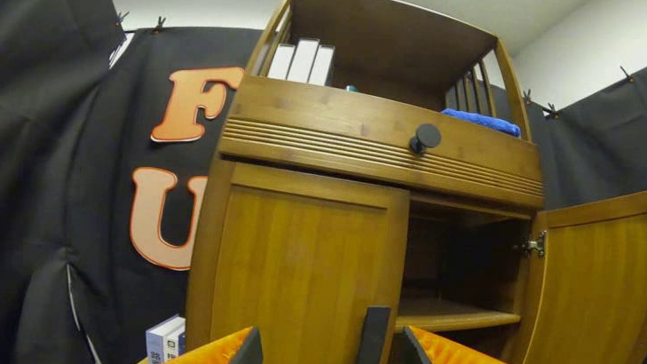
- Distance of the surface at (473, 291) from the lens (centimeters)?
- Roughly 53.1 centimeters.
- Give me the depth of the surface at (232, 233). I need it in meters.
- The camera is 0.325 meters from the surface at (232, 233).
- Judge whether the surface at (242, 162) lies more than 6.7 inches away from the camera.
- Yes
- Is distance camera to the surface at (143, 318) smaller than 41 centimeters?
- No
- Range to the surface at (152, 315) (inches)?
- Somewhere near 27.1 inches.
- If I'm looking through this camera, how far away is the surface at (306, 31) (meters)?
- 0.726 meters from the camera.
